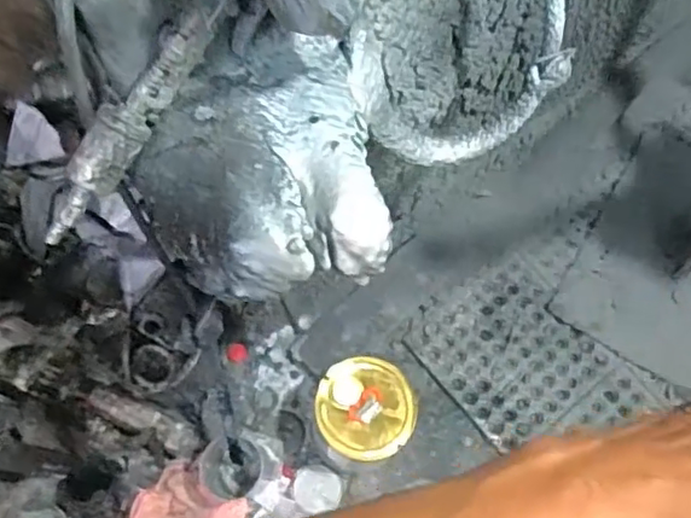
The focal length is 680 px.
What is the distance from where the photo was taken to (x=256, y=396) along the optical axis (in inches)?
53.75

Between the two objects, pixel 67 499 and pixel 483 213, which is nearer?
pixel 67 499

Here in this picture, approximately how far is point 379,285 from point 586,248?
17.79 inches

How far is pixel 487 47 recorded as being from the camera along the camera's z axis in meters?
0.85

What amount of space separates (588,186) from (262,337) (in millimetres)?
782

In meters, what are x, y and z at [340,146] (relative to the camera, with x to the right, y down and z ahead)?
(-0.003, -0.088, 0.528)

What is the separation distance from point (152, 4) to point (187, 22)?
0.03 meters

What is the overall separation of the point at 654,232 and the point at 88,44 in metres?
1.28

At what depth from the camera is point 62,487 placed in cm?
124.4

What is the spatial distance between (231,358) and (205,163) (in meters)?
0.93

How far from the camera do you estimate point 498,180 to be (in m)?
1.50

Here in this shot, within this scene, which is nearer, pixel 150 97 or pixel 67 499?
pixel 150 97

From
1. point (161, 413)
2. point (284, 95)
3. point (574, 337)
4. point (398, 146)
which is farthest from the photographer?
point (574, 337)

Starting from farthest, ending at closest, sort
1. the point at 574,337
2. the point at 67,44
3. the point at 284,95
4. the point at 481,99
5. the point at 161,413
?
the point at 574,337
the point at 161,413
the point at 481,99
the point at 284,95
the point at 67,44

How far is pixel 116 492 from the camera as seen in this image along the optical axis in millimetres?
1233

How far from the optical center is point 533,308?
1.40m

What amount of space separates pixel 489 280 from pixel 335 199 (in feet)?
3.13

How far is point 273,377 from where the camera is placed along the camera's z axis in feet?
4.50

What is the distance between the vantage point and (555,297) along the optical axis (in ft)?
4.61

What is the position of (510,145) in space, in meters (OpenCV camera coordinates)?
(0.327, -0.226, 1.329)

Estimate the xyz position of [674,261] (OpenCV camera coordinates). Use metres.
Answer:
(0.694, 0.003, 1.415)

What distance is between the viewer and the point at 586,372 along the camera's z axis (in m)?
1.35

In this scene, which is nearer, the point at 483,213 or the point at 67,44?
the point at 67,44
